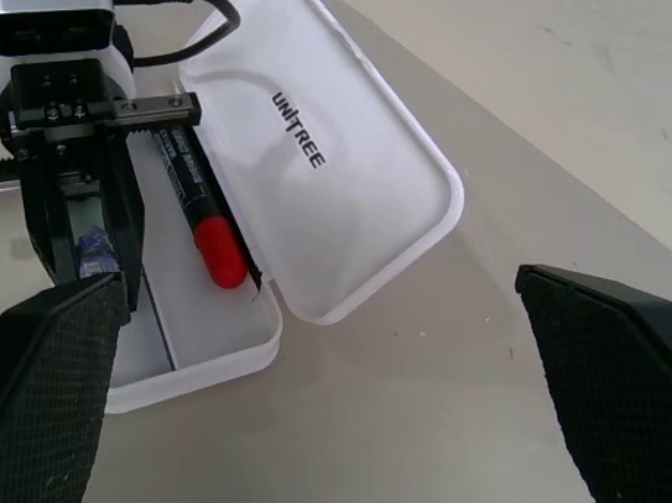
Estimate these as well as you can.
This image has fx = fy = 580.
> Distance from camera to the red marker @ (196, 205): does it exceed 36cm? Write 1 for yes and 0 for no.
0
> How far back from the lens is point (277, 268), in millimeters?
264mm
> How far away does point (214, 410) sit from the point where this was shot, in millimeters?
229mm
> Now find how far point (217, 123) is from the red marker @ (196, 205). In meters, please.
0.059m
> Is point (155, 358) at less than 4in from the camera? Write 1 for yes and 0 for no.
0
